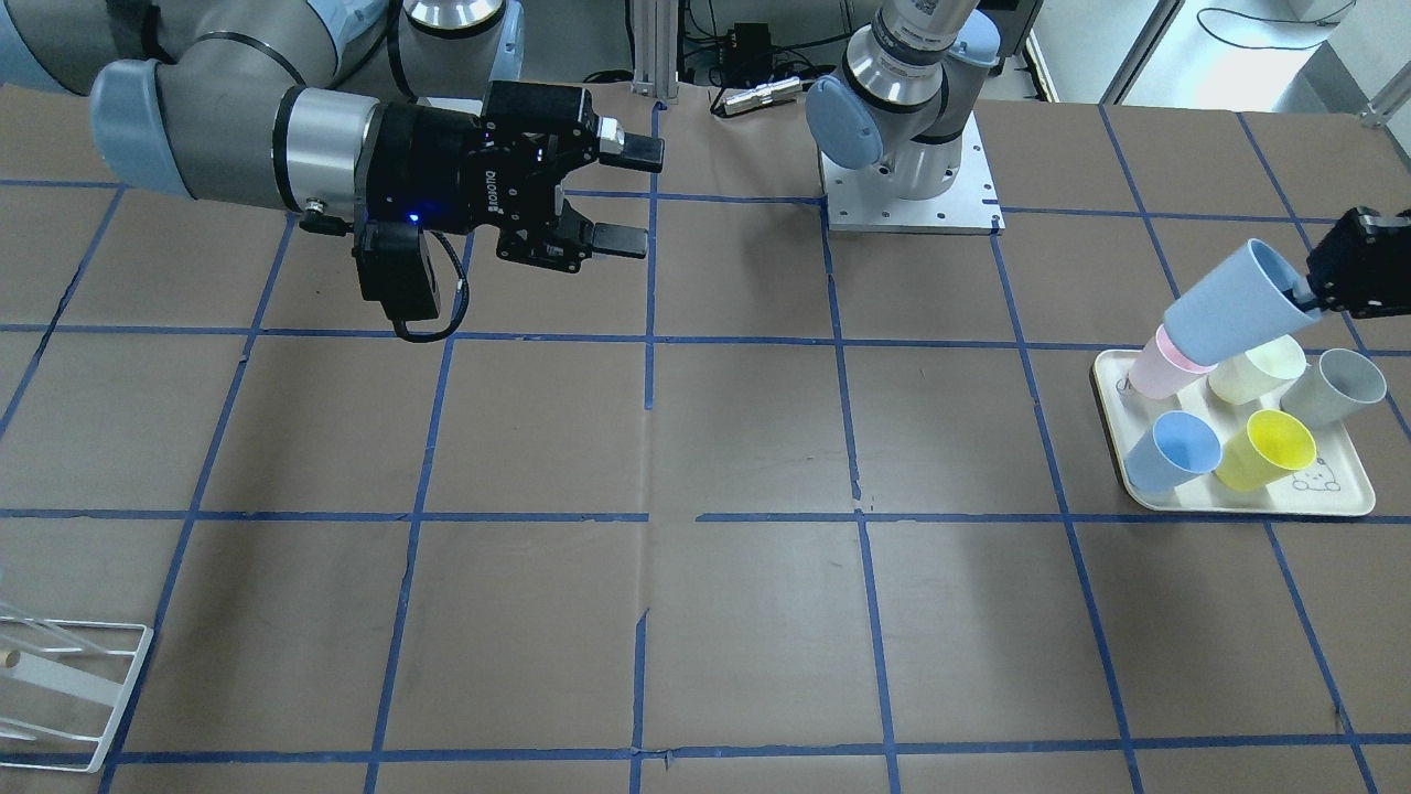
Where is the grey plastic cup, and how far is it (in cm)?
(1326, 390), 89.6 cm
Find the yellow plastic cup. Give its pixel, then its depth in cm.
(1270, 446), 88.3 cm
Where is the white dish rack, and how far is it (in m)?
(25, 667), 0.619 m
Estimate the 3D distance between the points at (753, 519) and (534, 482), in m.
0.251
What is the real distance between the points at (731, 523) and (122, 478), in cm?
67.3
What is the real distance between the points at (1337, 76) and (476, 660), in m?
3.050
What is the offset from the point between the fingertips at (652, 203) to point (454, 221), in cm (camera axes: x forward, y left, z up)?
-3.2, 12.0, -1.9
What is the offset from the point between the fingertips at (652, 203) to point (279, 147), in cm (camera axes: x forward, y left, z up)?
-6.5, 21.0, 1.5
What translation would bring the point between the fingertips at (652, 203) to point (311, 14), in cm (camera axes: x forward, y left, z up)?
0.8, 22.9, 12.9
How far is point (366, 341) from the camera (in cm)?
94.6
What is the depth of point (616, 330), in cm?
97.6
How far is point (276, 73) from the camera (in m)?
0.476
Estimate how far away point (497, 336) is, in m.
0.961
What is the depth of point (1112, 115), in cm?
121.9
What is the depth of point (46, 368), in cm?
90.7
